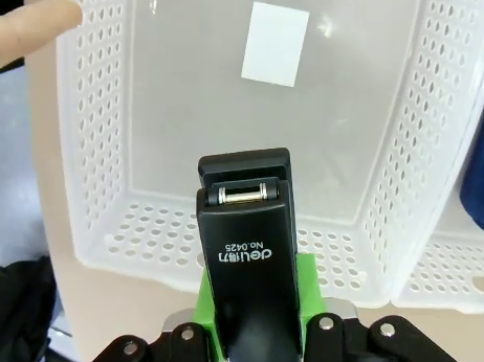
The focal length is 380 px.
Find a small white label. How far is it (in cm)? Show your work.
Location: (278, 28)
Edge pixels: (247, 39), (301, 49)
Size in pixels = √((301 − 247)² + (49 − 39)²) = 55 px
True size ≈ 3.5 cm
Distance = focal length × true size / size in pixels = 380 × 3.5 / 55 = 24.2 cm
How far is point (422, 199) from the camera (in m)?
0.205
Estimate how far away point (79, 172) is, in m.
0.213
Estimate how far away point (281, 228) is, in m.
0.110
